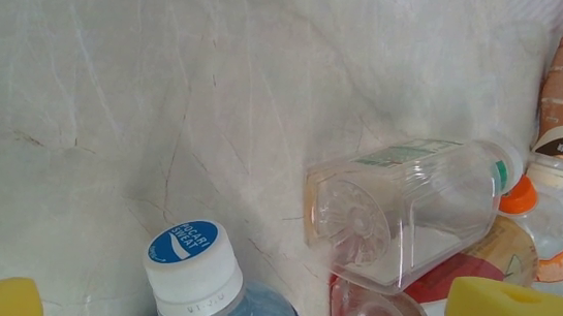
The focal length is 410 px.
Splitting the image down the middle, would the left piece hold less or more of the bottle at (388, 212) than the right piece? less
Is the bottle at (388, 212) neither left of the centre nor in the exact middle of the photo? yes
